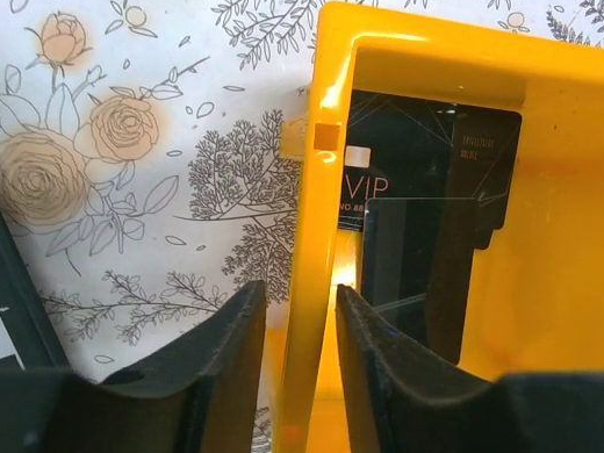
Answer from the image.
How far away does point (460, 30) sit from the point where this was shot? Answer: 12.5 centimeters
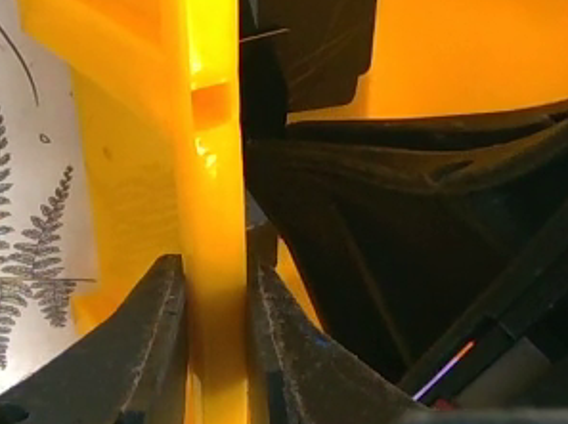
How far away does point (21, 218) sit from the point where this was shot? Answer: 18.8 centimeters
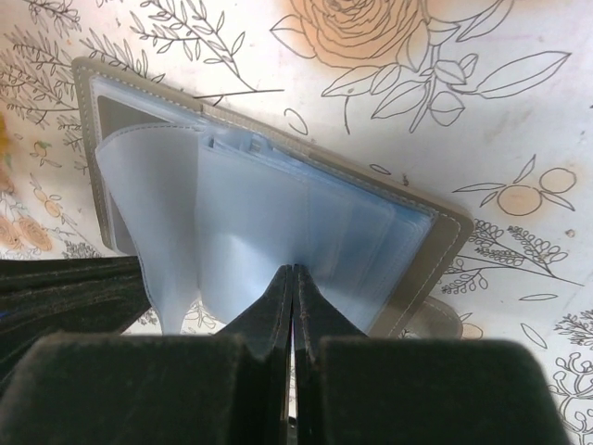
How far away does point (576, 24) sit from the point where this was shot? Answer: 8.3 centimeters
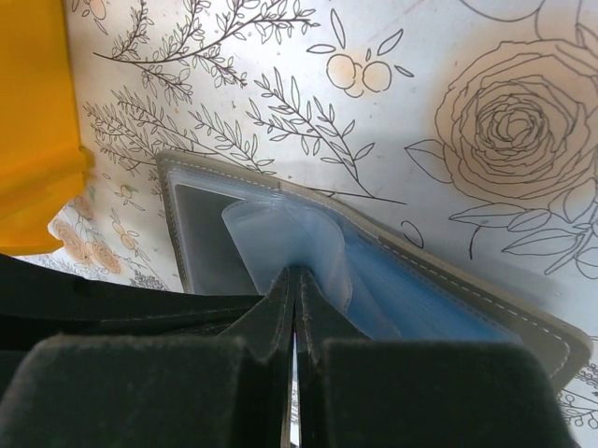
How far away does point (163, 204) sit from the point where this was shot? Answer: 18.2 centimeters
